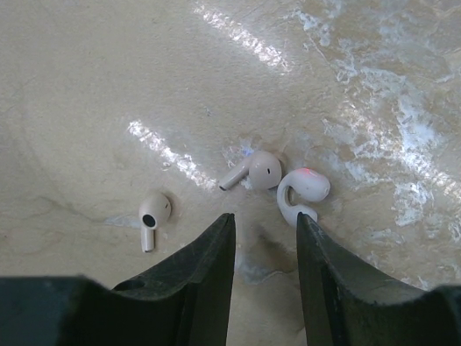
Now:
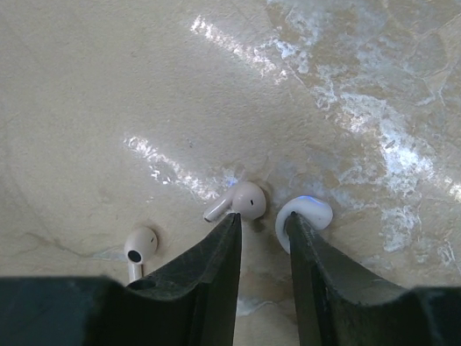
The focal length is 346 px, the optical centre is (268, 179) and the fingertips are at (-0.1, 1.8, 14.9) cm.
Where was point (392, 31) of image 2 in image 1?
[415, 7]
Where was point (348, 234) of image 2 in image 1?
[361, 207]
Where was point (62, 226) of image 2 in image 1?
[76, 191]
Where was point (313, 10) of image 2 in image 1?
out of view
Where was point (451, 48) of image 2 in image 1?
out of view
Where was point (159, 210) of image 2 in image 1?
[173, 178]
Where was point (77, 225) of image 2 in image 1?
[91, 190]
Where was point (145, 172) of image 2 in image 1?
[161, 139]
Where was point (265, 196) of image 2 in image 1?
[281, 166]
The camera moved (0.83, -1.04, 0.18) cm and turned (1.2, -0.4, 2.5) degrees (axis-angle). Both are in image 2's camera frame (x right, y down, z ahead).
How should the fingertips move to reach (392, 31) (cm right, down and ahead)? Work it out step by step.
In image 1: (415, 7)
Lens distortion: small
Without the rotation = (415, 7) rotated by (-1.2, 0.4, -2.5) degrees = (409, 9)
Disparity in y = 9 - 31 = -22 px
Pixels from centre = 9 - 179 = -170 px
Depth = (focal length × move down - pixels from centre × move ahead) / disparity = (346 × (-1.04) - (-170) × 0.18) / (-22) = (-359.84 - (-30.6)) / (-22) = -329.24 / (-22) = 15.0 cm
Right of the camera = (x - centre x) × depth / focal length = (392 - 268) × 15.0 / 346 = 5.4 cm
Down from the camera = (y - centre y) × depth / focal length = (31 - 179) × 15.0 / 346 = -6.4 cm
Offset = (right, down, depth) - fingertips = (5.4, -6.4, 15.0) - (-0.1, 1.8, 14.9) = (5.5, -8.2, 0.1) cm
Between the fingers? no
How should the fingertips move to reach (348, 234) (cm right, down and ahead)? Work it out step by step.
In image 1: (361, 207)
Lens distortion: small
Without the rotation = (361, 207) rotated by (-1.2, 0.4, -2.5) degrees = (365, 210)
Disparity in y = 210 - 234 = -24 px
Pixels from centre = 210 - 179 = 31 px
Depth = (focal length × move down - pixels from centre × move ahead) / disparity = (346 × (-1.04) - 31 × 0.18) / (-24) = (-359.84 - 5.58) / (-24) = -365.42 / (-24) = 15.2 cm
Right of the camera = (x - centre x) × depth / focal length = (348 - 268) × 15.2 / 346 = 3.5 cm
Down from the camera = (y - centre y) × depth / focal length = (234 - 179) × 15.2 / 346 = 2.4 cm
Offset = (right, down, depth) - fingertips = (3.5, 2.4, 15.2) - (-0.1, 1.8, 14.9) = (3.6, 0.6, 0.3) cm
Between the fingers? maybe
